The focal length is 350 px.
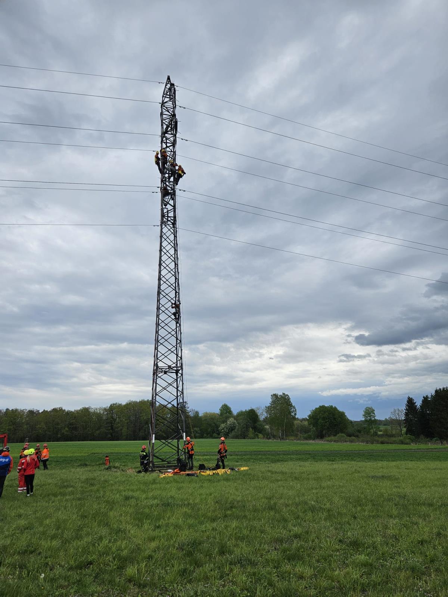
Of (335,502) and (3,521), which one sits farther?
(335,502)

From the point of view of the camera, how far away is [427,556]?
26.1ft

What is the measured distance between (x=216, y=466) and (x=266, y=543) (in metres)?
17.2

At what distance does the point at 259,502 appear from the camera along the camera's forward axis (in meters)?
13.0

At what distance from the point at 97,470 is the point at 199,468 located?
8405 mm

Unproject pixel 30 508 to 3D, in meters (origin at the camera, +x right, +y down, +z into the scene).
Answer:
(-6.80, 7.37, 12.45)

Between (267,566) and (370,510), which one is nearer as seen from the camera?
(267,566)

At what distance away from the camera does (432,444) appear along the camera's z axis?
3113 inches

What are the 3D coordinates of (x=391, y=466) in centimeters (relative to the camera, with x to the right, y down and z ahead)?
(1299, 1308, 2748)

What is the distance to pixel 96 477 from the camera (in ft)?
67.5

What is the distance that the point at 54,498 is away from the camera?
14180 millimetres

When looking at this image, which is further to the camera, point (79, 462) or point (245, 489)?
point (79, 462)

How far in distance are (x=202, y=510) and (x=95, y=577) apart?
17.0 ft

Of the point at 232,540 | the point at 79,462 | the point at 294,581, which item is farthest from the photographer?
the point at 79,462

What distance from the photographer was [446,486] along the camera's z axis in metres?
17.3

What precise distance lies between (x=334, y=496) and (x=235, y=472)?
9.78 metres

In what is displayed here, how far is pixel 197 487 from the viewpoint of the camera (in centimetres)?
1662

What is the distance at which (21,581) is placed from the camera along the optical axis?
671 cm

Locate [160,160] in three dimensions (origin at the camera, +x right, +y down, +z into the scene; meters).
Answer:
(-5.18, -11.33, 29.00)

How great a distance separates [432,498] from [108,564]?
12.5 metres

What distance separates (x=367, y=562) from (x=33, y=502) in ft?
40.1

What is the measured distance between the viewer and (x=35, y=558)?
7.72 m

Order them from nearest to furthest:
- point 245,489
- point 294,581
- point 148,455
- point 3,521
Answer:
point 294,581, point 3,521, point 245,489, point 148,455
